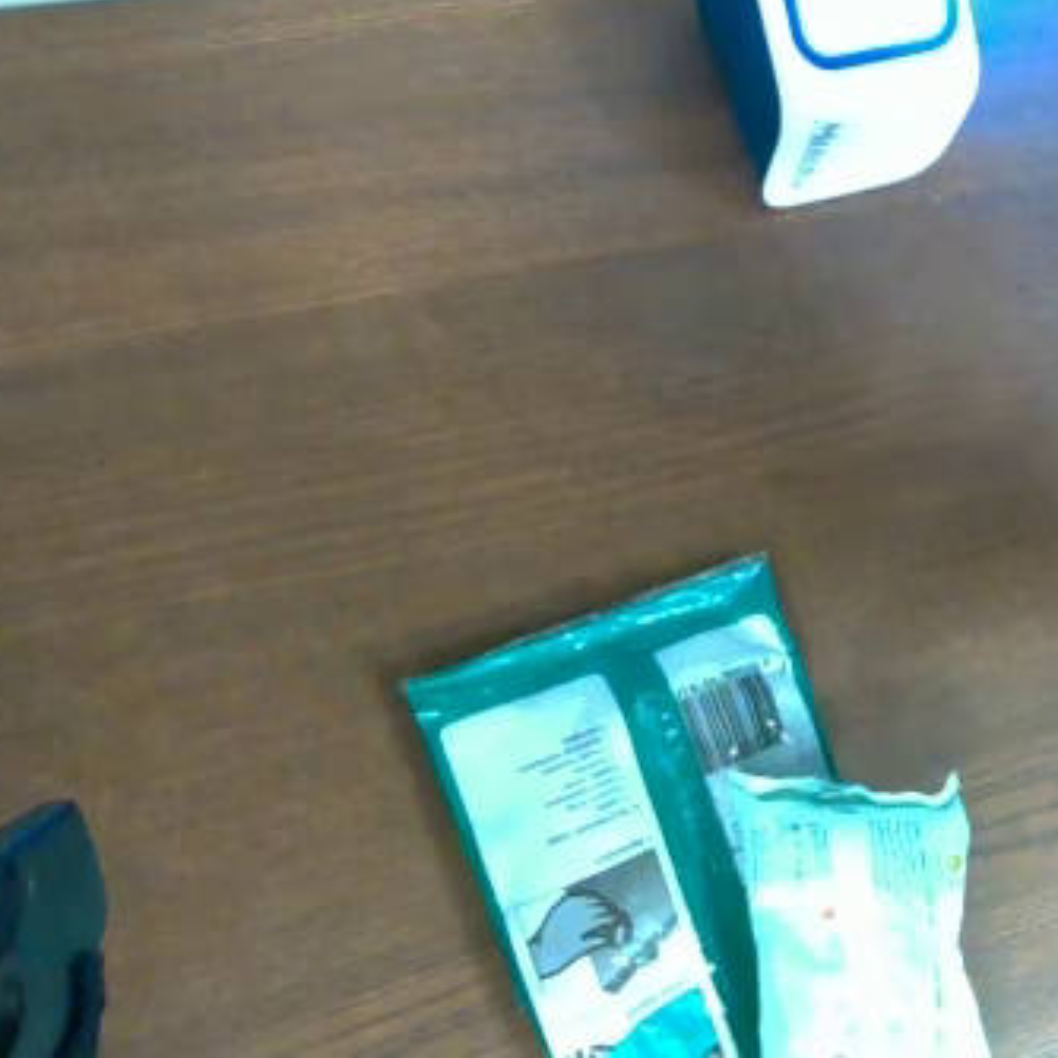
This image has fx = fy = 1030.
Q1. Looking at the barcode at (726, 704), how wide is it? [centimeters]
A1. About 3.2 cm, judging by the image.

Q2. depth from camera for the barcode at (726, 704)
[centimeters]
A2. The camera is 36.7 cm from the barcode at (726, 704).

